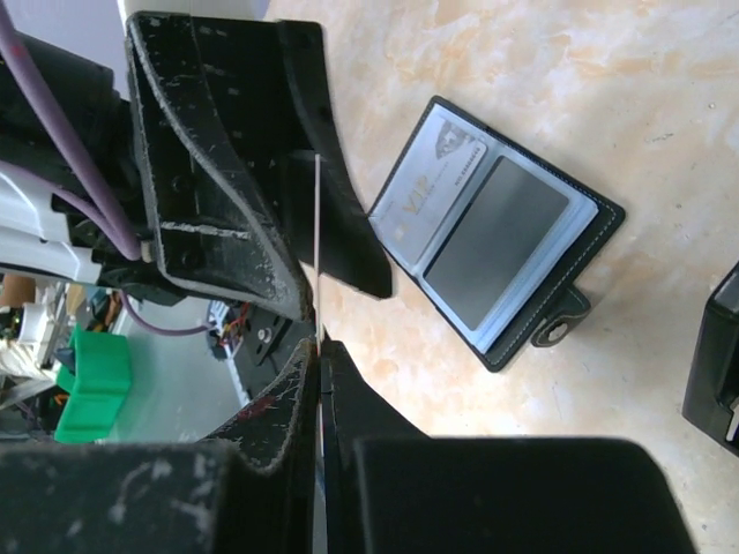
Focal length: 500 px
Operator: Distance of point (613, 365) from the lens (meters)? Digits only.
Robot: 0.230
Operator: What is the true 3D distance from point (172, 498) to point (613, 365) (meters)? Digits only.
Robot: 0.235
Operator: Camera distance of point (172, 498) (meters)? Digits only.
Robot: 0.030
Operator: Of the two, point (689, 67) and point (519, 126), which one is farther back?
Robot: point (519, 126)
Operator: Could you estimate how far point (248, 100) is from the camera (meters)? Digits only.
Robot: 0.204
